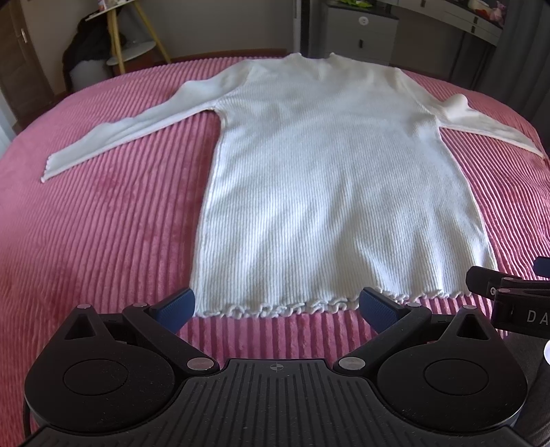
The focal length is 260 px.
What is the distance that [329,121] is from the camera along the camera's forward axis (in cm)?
36.2

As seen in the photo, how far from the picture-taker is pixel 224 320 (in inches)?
8.94

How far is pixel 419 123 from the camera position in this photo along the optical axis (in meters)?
0.369

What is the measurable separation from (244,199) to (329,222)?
0.098m

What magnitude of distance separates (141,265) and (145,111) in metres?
0.315

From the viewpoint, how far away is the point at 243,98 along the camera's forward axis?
1.285ft

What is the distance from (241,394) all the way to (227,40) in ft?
6.561

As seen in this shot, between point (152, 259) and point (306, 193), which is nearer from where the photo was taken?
point (152, 259)

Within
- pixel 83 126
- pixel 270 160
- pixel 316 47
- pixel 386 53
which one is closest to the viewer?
pixel 270 160

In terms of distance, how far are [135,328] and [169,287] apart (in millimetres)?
179

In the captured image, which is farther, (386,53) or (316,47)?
(316,47)

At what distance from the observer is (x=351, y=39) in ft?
3.540

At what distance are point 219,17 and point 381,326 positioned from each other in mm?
1946

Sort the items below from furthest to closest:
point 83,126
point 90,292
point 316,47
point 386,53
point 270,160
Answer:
1. point 316,47
2. point 386,53
3. point 83,126
4. point 270,160
5. point 90,292

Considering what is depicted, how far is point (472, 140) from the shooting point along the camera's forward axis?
0.370 metres

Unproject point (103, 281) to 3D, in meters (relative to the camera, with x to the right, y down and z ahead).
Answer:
(-0.196, 0.063, 0.245)

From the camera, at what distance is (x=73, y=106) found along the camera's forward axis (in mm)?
474

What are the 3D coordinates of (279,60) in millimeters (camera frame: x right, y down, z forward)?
(10, -362, 476)

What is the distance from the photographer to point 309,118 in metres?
0.365

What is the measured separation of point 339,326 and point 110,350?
0.206 meters

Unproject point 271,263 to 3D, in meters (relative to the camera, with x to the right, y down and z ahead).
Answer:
(-0.003, 0.037, 0.256)

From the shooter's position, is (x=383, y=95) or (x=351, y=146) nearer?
(x=351, y=146)

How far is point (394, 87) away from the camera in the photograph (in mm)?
428
